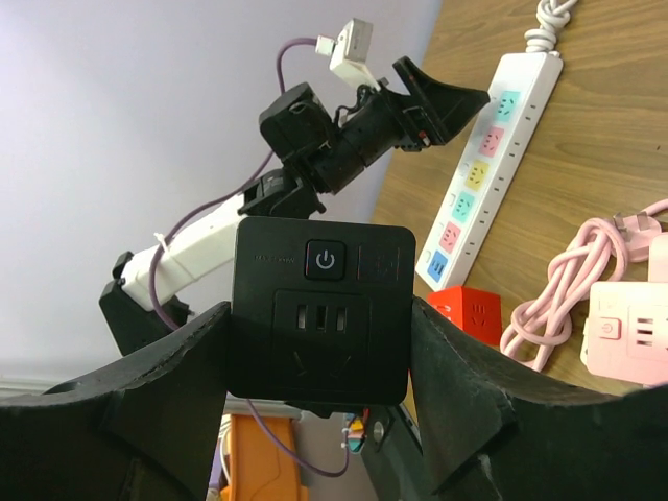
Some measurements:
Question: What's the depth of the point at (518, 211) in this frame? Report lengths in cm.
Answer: 46cm.

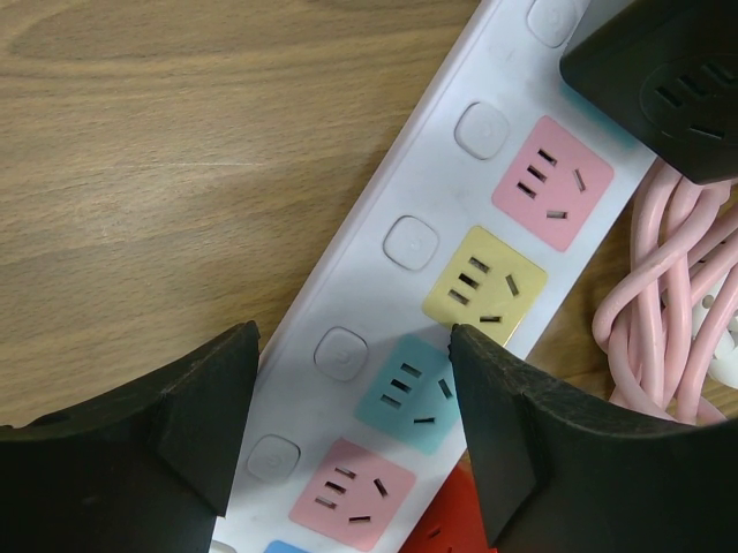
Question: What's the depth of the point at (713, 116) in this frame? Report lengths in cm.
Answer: 11cm.

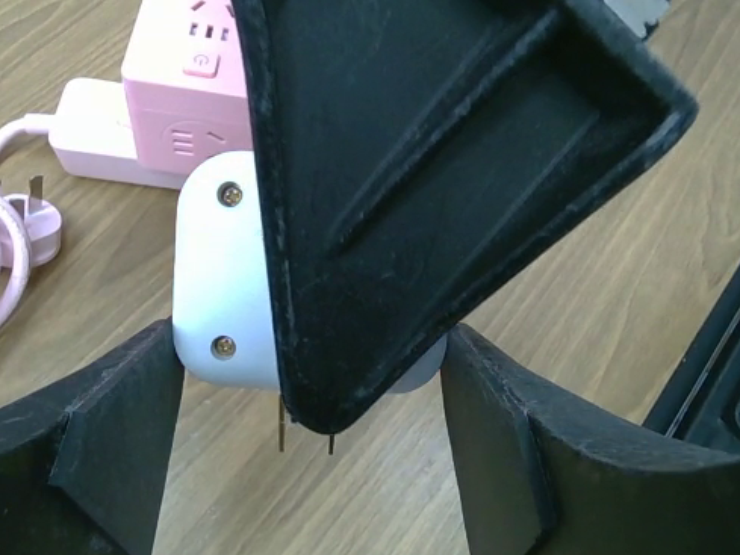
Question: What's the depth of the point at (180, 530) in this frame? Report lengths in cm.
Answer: 25cm.

